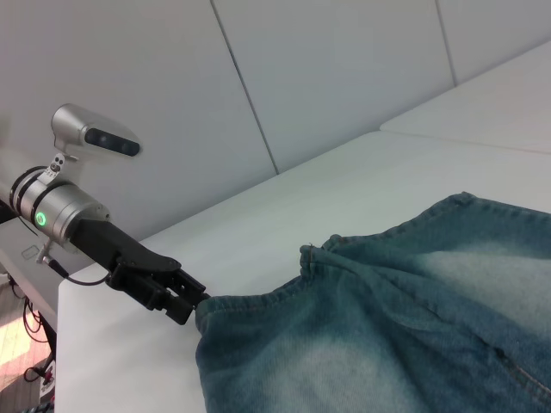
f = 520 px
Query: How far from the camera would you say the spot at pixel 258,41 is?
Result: 85.0 centimetres
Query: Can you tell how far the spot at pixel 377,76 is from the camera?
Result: 93.9 centimetres
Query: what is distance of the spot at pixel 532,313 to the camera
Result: 36.5 centimetres
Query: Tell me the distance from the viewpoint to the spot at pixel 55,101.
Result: 77.1 centimetres
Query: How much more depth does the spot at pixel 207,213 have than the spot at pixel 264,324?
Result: 37.6 centimetres
